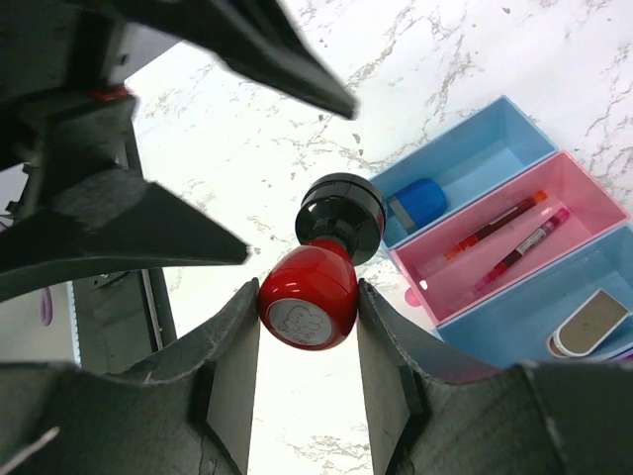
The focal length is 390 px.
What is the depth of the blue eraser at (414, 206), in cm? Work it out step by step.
Real size ≈ 5.2 cm
Endpoints: (397, 217), (441, 190)
Apparent size = √((441 - 397)² + (217 - 190)²) = 52 px
Depth = focal length × real size / apparent size = 390 × 5.2 / 52 = 39.0 cm
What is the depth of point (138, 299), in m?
0.519
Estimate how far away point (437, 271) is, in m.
0.390
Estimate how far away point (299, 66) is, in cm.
12.8
